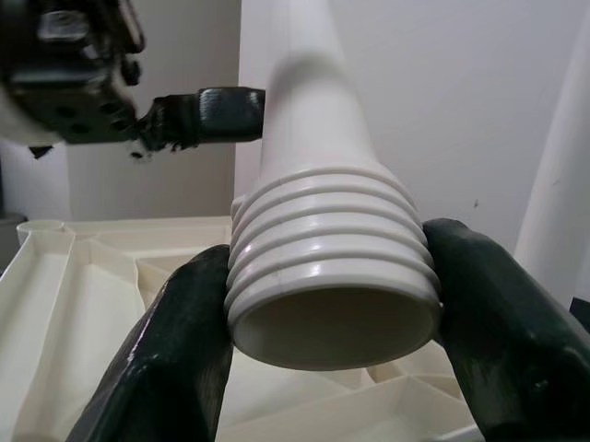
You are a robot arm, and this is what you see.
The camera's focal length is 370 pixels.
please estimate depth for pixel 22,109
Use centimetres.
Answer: 13.1cm from the camera.
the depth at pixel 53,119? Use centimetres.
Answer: Approximately 13.6cm.
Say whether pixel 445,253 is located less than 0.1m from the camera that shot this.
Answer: Yes
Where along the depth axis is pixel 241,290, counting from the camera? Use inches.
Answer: Estimated at 2.7in.
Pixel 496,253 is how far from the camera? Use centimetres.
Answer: Roughly 6.8cm.
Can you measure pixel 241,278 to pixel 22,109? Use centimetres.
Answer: 11.9cm or so.
